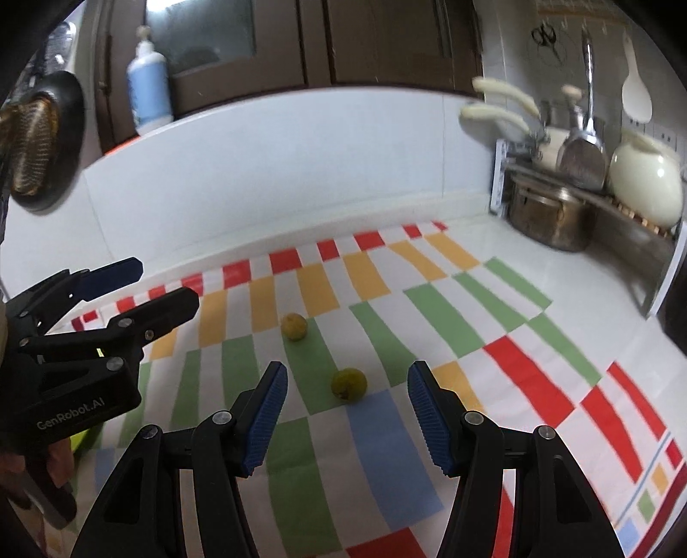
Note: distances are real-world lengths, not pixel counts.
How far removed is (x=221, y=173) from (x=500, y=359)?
0.402m

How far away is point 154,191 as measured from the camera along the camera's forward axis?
0.277 meters

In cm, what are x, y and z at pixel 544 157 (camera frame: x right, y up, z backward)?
(34.7, 24.4, -32.2)

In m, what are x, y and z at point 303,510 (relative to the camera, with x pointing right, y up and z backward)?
(-0.030, -0.143, -0.131)

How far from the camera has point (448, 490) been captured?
5.24 inches

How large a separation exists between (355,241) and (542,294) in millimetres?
284

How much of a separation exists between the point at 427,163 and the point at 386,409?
40.0 cm

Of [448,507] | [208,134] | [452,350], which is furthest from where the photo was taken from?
[208,134]

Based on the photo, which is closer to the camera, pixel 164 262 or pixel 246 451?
pixel 246 451

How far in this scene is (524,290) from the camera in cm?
28.1

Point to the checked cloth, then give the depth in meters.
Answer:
(430,309), 0.282 meters

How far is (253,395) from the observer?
88 mm

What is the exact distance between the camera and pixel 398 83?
360mm

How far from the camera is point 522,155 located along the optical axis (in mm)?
400

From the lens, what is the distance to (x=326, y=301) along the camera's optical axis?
308mm

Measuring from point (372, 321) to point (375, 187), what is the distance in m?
0.241

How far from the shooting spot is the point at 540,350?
0.699ft

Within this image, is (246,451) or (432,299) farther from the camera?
(432,299)
